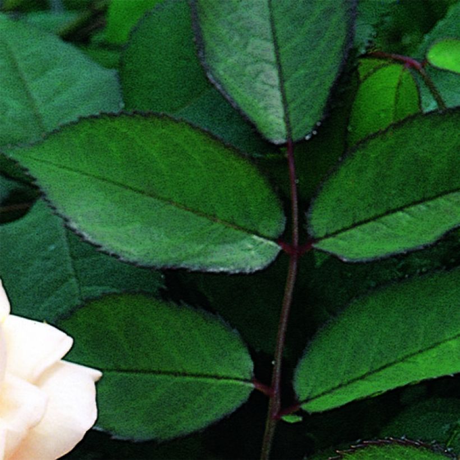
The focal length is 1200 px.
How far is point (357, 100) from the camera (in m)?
0.226
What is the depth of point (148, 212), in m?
0.206
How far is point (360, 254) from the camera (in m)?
0.203
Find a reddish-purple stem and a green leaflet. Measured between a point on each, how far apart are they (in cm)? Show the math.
Reddish-purple stem: at (418, 69), depth ≈ 22.9 cm
Green leaflet: at (157, 192), depth ≈ 20.6 cm
Gap in the image plane ≈ 5.4 cm
Depth gap = 22.9 - 20.6 = 2.3 cm
Straight-line distance = √(gap in the image plane² + depth gap²) = √(5.4² + 2.3²) = 5.9 cm
